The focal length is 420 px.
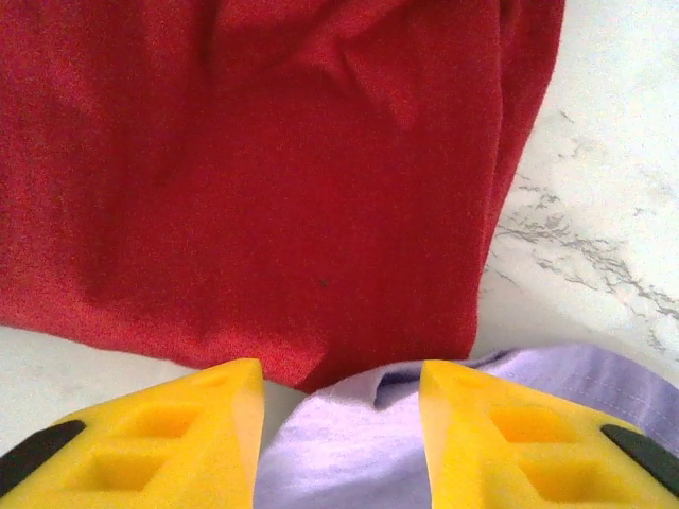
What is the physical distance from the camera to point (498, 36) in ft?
0.404

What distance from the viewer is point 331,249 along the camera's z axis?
12.0 centimetres

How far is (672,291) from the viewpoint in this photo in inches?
6.89

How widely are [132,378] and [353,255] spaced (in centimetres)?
9.5

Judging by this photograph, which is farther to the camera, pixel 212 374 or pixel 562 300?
pixel 562 300

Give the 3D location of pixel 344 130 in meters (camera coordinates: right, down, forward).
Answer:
(0.002, -0.037, 0.126)

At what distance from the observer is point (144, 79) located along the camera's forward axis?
0.116m

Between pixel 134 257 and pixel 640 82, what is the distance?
0.670 feet

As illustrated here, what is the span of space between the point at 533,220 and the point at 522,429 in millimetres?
113

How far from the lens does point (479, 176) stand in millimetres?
119

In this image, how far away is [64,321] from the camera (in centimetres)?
11.1

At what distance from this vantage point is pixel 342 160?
0.125 m

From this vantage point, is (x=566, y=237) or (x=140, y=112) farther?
(x=566, y=237)

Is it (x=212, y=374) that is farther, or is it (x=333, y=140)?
(x=333, y=140)

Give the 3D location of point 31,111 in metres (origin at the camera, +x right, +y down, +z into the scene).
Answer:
(-0.079, -0.036, 0.106)

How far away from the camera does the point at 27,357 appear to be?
14.4 centimetres

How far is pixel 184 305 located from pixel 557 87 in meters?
0.163

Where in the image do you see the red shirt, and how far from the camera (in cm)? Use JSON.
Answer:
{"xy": [298, 159], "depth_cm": 12.5}
